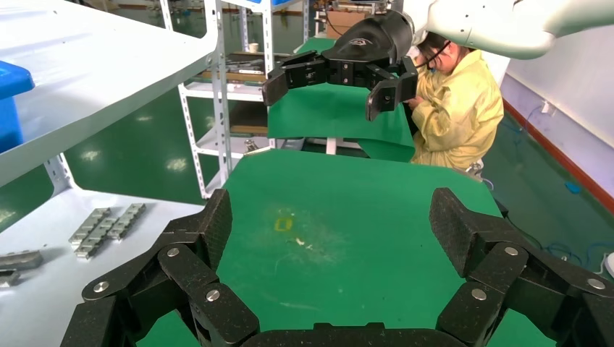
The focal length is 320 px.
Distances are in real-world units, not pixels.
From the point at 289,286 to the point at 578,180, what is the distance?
2.70 metres

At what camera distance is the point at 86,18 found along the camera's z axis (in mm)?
524

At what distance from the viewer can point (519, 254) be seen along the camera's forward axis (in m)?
0.10

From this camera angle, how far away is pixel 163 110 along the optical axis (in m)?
2.85

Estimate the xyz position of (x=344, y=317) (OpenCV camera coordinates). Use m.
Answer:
(0.052, 0.199, 0.444)

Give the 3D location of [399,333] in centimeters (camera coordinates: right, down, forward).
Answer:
(2.1, 3.6, 7.2)

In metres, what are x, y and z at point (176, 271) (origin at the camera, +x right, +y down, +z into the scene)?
(-0.041, 0.029, 0.097)

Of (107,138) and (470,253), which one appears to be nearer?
(470,253)

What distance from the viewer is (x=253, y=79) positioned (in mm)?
1657

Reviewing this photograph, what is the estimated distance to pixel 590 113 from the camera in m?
2.27

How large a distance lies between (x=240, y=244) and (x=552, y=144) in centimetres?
295.5

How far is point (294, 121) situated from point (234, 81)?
1.538 feet

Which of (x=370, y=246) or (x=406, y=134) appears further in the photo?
(x=406, y=134)

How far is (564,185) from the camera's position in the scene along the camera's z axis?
7.396ft

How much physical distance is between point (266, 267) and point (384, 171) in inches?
15.94

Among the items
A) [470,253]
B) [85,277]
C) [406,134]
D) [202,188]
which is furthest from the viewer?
[202,188]

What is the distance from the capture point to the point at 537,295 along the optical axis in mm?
97

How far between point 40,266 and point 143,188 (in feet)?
4.52

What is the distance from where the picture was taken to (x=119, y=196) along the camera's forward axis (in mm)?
816

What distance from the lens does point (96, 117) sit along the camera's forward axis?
33.7cm

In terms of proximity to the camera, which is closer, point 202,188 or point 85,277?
point 85,277

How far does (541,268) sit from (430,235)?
528 millimetres

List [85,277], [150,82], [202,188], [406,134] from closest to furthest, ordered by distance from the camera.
[150,82]
[85,277]
[406,134]
[202,188]
